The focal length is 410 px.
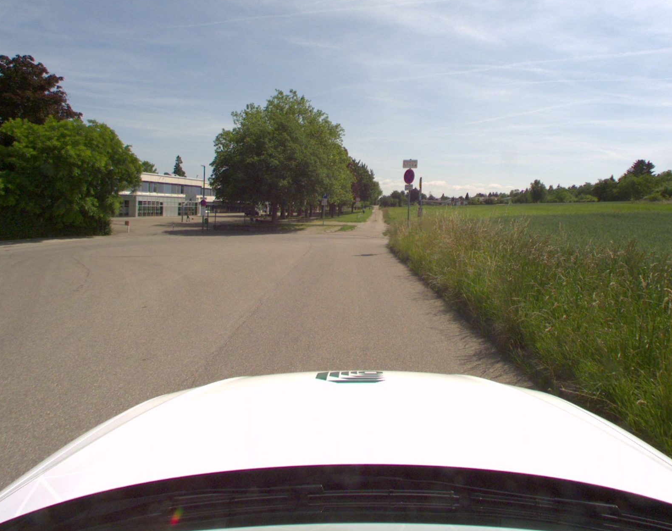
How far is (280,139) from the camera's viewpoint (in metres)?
37.0

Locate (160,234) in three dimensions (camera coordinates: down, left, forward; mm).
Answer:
(-2755, 15226, 35926)

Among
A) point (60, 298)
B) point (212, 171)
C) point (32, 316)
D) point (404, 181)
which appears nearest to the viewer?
point (32, 316)

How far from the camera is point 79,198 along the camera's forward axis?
3197cm

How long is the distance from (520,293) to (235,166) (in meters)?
38.4

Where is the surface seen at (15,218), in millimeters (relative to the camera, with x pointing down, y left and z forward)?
(-3294, 22181, 28794)

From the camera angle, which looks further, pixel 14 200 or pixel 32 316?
pixel 14 200

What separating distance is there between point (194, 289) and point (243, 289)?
1.00m

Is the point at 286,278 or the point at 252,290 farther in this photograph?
the point at 286,278

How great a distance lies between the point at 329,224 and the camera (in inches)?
1872

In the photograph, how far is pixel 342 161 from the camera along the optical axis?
5229 cm

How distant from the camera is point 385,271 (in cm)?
1089

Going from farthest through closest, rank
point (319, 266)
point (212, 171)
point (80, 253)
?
1. point (212, 171)
2. point (80, 253)
3. point (319, 266)

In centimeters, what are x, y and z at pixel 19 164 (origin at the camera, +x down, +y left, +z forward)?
(-683, 2140, 2763)

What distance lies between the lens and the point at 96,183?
32.7 metres

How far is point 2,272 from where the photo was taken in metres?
12.8

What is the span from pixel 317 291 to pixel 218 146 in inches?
1796

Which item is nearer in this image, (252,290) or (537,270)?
(537,270)

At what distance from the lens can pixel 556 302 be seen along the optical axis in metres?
4.00

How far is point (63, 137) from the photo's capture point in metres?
28.5

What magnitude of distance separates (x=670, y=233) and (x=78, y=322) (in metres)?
10.1

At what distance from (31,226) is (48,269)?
69.2ft

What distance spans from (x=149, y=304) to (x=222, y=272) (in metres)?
3.88
